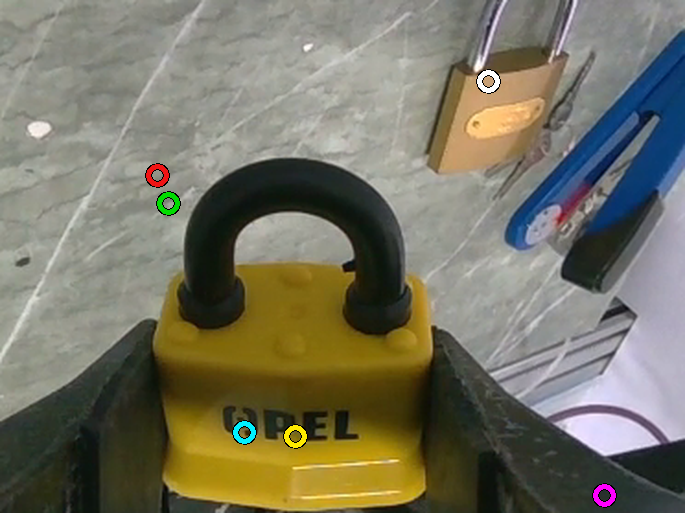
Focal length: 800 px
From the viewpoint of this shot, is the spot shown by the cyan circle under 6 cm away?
No
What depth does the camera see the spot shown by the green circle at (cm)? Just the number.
29.1
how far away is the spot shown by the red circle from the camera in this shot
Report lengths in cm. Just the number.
27.9
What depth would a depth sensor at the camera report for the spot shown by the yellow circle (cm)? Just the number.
12.5
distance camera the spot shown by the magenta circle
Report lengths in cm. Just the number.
7.4
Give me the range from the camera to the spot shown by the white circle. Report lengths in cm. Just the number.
33.6
